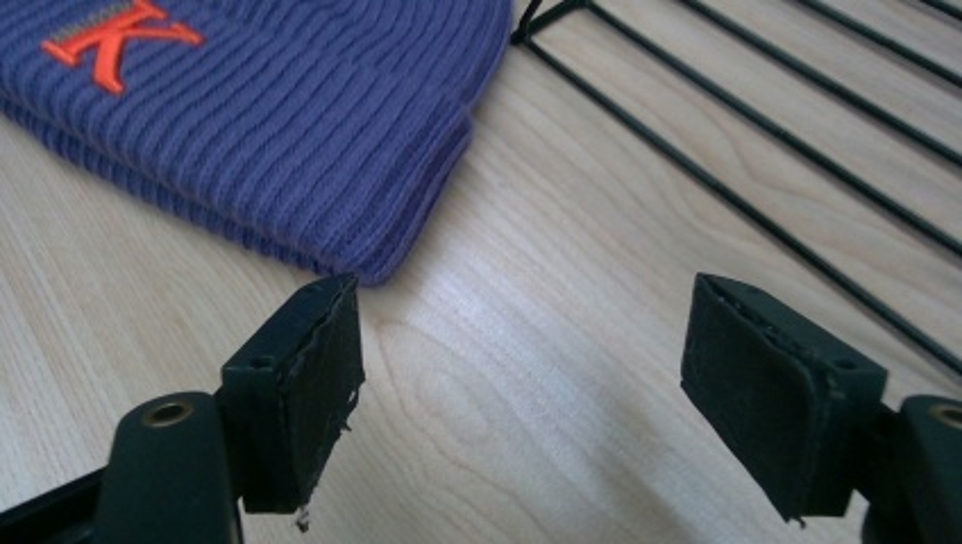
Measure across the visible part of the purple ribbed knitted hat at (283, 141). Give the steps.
Physical size ≈ 14.6 cm
Endpoints: (44, 141), (466, 141)
Size in pixels = 466 - 44 = 422 px
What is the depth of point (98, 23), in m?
0.17
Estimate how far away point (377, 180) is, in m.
0.14
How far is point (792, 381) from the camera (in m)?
0.07
